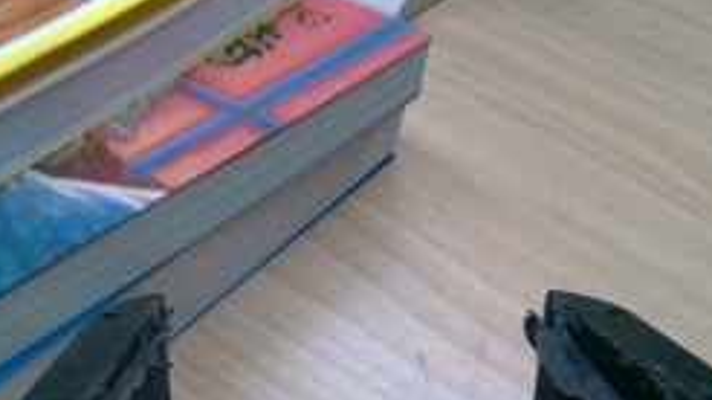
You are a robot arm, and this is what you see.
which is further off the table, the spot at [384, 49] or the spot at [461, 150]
spot at [384, 49]

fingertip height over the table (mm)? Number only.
59

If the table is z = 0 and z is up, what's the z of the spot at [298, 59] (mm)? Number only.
55

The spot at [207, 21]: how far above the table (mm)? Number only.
62

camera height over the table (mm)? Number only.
155

